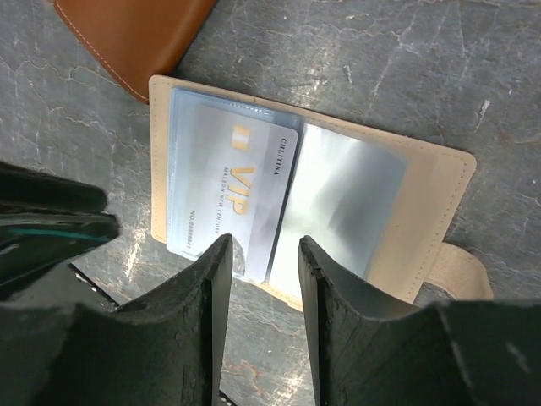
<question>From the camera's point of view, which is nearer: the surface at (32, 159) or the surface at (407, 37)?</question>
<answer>the surface at (407, 37)</answer>
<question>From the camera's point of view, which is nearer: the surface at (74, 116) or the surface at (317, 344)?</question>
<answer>the surface at (317, 344)</answer>
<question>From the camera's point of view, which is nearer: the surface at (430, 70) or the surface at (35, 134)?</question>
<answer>the surface at (430, 70)</answer>
